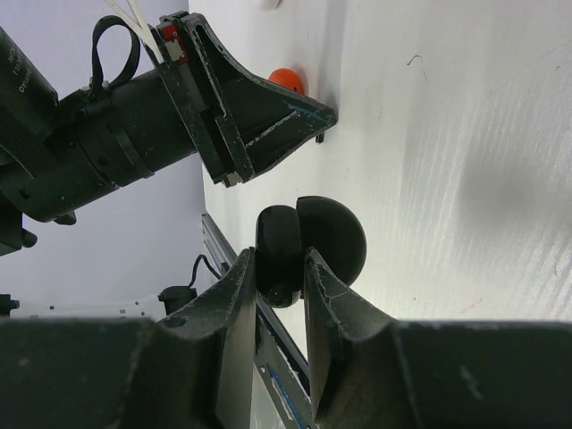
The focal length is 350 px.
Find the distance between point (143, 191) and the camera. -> 78.8 cm
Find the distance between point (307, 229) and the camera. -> 15.1 cm
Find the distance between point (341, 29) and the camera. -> 23.5 cm
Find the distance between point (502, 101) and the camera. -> 14.3 cm
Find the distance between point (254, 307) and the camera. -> 8.5 cm
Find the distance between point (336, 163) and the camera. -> 26.9 cm
